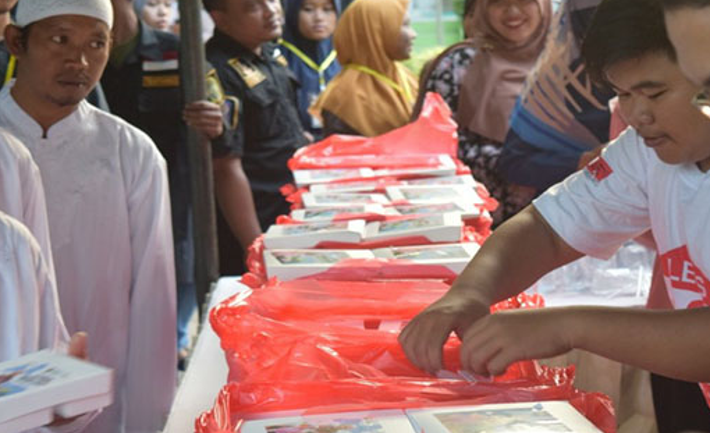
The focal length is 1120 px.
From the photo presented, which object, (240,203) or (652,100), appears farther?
(240,203)

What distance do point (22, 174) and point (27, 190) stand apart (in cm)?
4

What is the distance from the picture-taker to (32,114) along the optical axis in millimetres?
3075

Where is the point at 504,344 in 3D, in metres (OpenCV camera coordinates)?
(0.22, 0.18, 1.63)

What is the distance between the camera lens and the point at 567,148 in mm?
3376

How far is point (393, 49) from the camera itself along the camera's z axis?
506cm

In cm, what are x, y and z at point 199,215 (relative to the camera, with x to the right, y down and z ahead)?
(-53, 0, 383)

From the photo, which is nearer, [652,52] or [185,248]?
[652,52]

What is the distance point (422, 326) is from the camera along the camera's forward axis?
1.80 metres

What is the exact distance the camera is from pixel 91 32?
9.84 ft

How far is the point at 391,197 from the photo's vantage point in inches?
127

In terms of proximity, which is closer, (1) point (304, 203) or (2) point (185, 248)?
(1) point (304, 203)

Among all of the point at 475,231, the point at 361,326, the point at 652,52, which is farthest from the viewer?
the point at 475,231

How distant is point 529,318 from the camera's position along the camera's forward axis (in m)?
1.63

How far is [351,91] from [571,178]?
2948mm

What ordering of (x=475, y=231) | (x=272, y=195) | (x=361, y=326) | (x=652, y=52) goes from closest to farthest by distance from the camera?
1. (x=652, y=52)
2. (x=361, y=326)
3. (x=475, y=231)
4. (x=272, y=195)

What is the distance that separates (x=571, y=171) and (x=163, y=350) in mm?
1332

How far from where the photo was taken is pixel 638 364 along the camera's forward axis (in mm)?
1578

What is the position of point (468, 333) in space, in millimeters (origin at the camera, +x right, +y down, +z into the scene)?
(169, 175, 1688)

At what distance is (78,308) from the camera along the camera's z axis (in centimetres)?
323

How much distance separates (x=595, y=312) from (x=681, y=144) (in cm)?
30

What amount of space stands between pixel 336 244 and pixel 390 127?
7.74 ft

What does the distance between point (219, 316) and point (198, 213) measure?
173 centimetres
